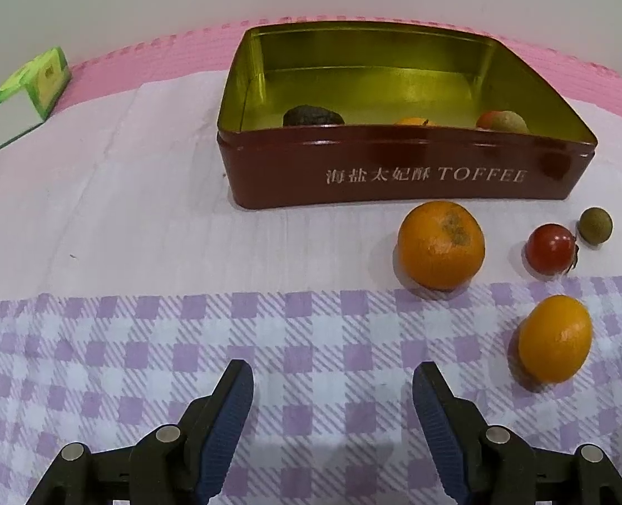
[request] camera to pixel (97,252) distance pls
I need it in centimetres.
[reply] I'd say 17.7 centimetres.
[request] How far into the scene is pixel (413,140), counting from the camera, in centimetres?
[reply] Roughly 15.4 centimetres from the viewpoint.
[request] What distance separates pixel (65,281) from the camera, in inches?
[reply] Pixel (65,281) sits about 6.5 inches away.
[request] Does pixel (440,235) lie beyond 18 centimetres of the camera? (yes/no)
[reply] no
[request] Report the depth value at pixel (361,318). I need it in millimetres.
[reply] Its depth is about 150 millimetres.
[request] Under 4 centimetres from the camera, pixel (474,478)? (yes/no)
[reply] no
